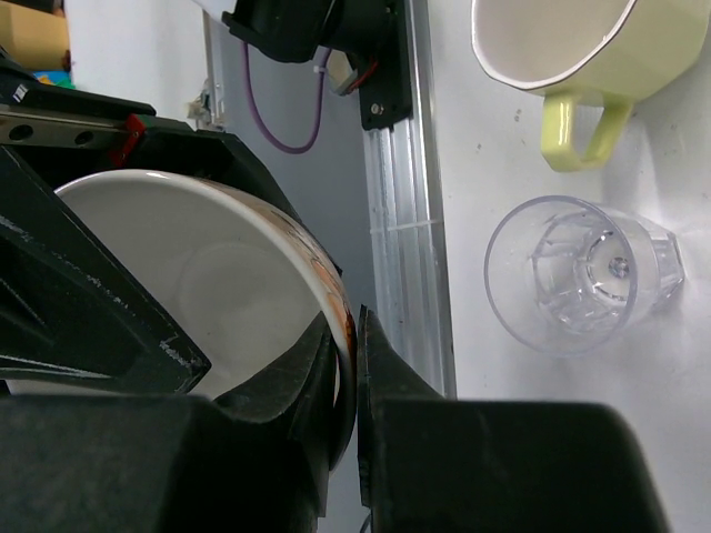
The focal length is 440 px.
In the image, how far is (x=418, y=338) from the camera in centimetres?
43.5

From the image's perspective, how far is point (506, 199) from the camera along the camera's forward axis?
0.346m

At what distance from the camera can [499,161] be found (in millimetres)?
348

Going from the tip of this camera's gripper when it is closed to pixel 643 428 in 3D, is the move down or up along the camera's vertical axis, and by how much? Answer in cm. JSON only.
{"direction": "down", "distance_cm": 8.6}

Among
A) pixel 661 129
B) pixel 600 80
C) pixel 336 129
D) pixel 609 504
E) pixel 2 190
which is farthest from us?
pixel 336 129

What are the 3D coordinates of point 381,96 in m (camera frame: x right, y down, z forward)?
(0.017, -0.170, 0.440)

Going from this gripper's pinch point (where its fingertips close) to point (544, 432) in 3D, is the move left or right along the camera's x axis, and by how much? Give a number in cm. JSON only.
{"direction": "right", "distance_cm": 1.9}

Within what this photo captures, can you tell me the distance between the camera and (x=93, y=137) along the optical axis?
5.68 inches

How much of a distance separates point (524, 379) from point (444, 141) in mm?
214

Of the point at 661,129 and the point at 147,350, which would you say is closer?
the point at 147,350

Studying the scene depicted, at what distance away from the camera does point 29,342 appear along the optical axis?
0.098 metres

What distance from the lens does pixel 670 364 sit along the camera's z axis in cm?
26.1

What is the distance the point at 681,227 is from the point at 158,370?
0.928 feet

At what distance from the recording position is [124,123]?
15.4cm

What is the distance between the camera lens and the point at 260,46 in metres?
0.365

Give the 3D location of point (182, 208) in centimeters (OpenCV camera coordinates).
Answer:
(-6.2, -1.9, 14.8)

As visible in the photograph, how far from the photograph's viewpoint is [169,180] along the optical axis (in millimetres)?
116

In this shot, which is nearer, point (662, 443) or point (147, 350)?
point (147, 350)

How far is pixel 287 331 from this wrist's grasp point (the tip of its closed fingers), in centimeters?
3.6

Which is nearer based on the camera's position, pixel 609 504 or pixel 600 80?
pixel 609 504

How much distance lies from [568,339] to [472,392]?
0.167 m

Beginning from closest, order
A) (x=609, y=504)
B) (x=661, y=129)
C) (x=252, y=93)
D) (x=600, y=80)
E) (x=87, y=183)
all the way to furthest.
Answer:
(x=609, y=504), (x=87, y=183), (x=600, y=80), (x=661, y=129), (x=252, y=93)

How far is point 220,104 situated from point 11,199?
31.32 inches

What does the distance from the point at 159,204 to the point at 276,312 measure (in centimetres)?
5.9

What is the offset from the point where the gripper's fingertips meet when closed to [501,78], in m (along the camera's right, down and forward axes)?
(0.072, -0.109, 0.062)

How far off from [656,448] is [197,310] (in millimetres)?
284

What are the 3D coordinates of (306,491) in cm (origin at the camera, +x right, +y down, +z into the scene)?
(-0.9, 3.6, 6.8)
